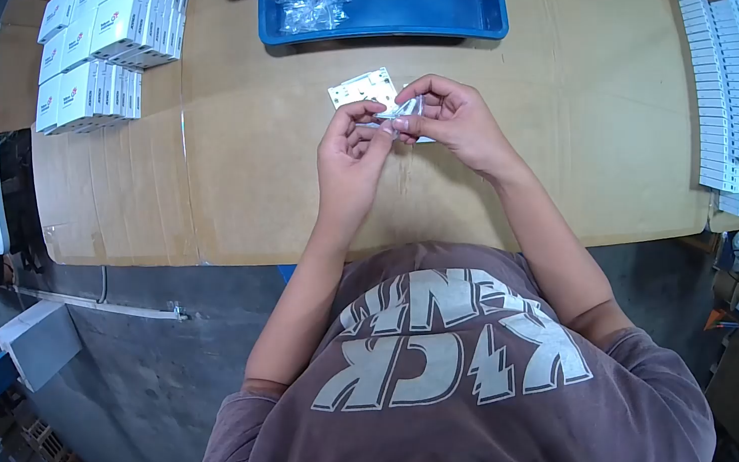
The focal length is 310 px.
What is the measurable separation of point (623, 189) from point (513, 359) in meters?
0.47

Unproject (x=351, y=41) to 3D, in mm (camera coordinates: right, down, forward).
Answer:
(-25, -275, 389)

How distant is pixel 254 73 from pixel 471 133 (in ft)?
1.09

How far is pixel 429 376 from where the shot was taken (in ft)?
0.76

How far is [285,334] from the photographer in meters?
0.36

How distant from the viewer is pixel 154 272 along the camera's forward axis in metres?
1.30

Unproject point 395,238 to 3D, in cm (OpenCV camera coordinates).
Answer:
(3.9, 1.1, 46.4)

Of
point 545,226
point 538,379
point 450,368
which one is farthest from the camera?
point 545,226

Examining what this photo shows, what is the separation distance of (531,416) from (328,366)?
18.0 centimetres

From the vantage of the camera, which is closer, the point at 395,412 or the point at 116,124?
the point at 395,412

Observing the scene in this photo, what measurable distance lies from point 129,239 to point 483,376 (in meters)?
0.62

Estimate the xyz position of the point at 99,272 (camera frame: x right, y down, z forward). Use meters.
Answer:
(-1.593, 0.247, 1.290)

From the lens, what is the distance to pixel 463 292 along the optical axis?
0.30m

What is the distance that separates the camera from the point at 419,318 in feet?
0.98

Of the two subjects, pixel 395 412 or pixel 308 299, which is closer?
pixel 395 412

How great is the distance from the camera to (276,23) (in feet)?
1.20

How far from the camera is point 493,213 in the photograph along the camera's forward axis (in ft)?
1.48

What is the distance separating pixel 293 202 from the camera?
1.497ft

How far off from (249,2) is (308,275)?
1.432ft

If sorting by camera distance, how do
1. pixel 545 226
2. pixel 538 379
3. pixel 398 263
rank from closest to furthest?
1. pixel 538 379
2. pixel 545 226
3. pixel 398 263

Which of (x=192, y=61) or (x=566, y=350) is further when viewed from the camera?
(x=192, y=61)

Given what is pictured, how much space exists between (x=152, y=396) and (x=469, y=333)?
228.6cm

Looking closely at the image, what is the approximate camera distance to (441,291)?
31.1cm
